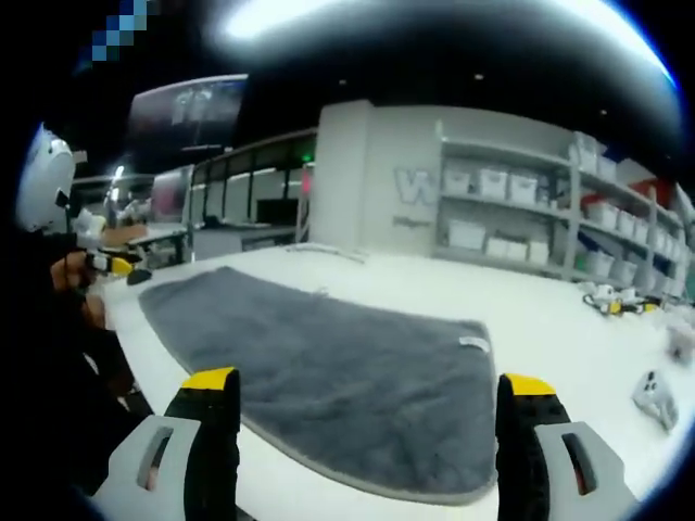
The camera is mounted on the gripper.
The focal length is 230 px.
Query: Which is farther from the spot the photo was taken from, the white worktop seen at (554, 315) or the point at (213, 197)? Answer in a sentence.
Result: Between the point at (213, 197) and the white worktop seen at (554, 315), the one that lies farther from the camera is the point at (213, 197).
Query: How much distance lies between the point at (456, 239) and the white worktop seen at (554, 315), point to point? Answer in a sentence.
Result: The straight-line distance between the point at (456, 239) and the white worktop seen at (554, 315) is 1.96 m.
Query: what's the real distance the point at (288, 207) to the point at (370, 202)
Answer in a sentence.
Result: The 3D distance between the point at (288, 207) and the point at (370, 202) comes to 1.39 m.
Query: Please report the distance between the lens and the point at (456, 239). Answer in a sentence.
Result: Measured from the camera, the point at (456, 239) is 2.29 m away.
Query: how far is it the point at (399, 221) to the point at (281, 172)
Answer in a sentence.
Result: The segment joining the point at (399, 221) and the point at (281, 172) has a length of 2.58 m.
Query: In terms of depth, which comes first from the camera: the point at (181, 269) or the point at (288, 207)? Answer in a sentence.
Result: When the point at (181, 269) and the point at (288, 207) are compared by distance to the camera, the closer is the point at (181, 269).
